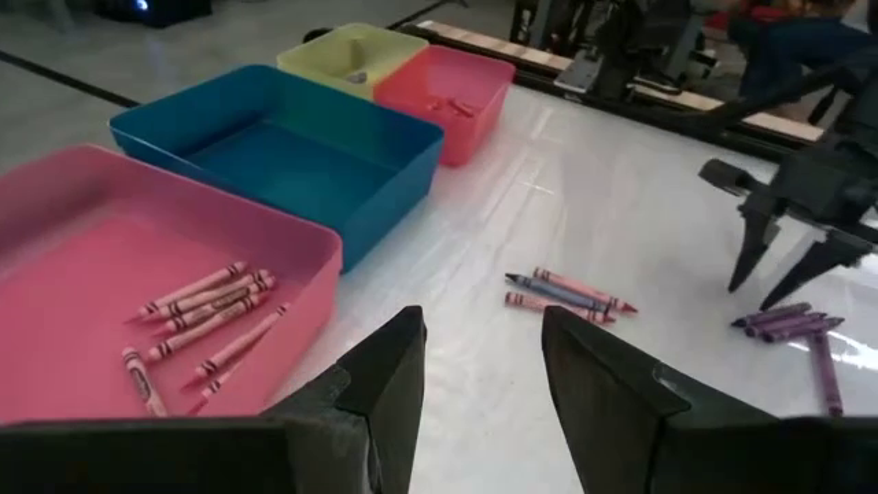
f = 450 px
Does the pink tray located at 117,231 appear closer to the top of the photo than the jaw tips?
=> yes
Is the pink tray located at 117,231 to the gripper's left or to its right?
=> left
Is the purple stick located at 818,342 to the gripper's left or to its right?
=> right
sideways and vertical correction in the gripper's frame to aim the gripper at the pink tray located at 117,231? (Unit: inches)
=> 11.6 to the left; 2.3 down
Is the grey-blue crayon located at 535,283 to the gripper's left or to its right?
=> right
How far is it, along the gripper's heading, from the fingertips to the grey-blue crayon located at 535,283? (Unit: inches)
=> 10.4
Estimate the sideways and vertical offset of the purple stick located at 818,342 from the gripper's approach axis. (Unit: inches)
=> 12.4 to the right; 5.9 down
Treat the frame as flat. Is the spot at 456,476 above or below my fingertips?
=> below
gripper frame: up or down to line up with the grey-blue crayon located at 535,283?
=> down
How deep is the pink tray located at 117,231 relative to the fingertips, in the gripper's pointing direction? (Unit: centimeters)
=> 26.8
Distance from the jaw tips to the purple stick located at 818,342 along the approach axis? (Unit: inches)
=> 9.3
